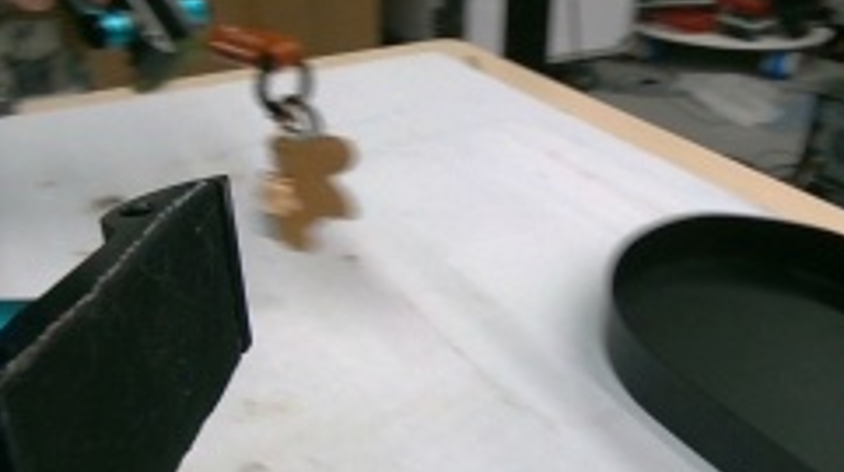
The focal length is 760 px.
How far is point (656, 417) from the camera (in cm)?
30.6
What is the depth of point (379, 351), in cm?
33.9
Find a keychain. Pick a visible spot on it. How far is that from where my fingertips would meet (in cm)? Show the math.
Where the fingertips would meet: pixel (578, 218), depth ≈ 11.2 cm
Keychain: pixel (302, 201), depth ≈ 32.2 cm
Forward = object depth − fingertip depth = 32.2 − 11.2 = 21.0 cm
Right of the fingertips ≈ -10.0 cm
Down from the fingertips ≈ 0.5 cm
Distance = √(forward² + right² + down²) = √(21.0² + (-10.0)² + 0.5²) = 23.3 cm
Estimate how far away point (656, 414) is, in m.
0.306
